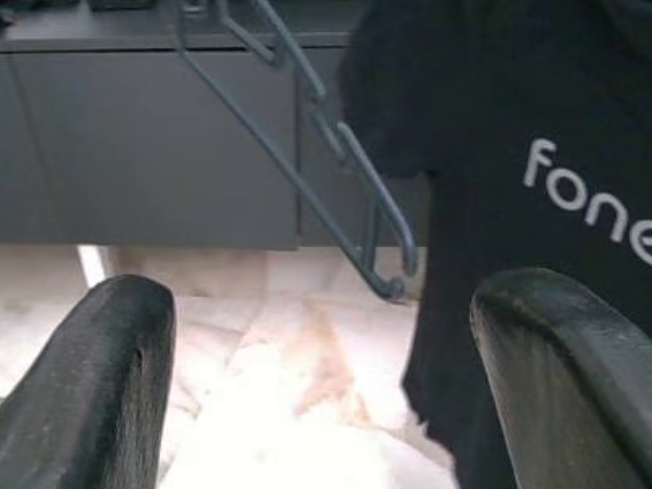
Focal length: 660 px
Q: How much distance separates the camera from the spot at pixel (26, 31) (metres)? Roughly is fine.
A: about 0.87 metres
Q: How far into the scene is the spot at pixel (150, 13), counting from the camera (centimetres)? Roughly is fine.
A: about 92 centimetres
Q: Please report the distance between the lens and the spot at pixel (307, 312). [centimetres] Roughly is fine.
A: about 123 centimetres
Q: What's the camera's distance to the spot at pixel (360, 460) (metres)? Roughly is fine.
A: about 1.00 metres
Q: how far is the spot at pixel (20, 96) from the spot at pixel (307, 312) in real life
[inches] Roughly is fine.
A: about 24 inches
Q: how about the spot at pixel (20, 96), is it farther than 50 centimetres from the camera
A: yes
